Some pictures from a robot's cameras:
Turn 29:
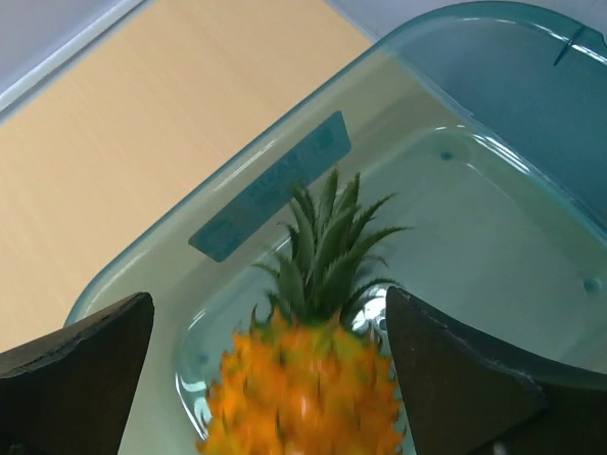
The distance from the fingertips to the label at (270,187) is 12.4 cm.
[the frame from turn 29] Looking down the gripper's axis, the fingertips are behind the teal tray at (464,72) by 17.4 cm.
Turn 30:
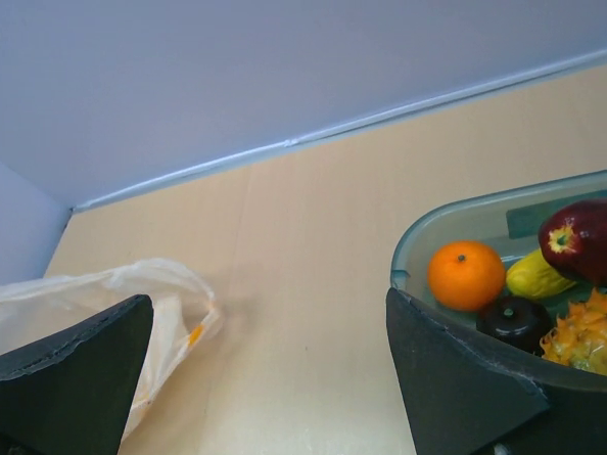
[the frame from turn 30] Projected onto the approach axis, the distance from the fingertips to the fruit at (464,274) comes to 14.7 cm.
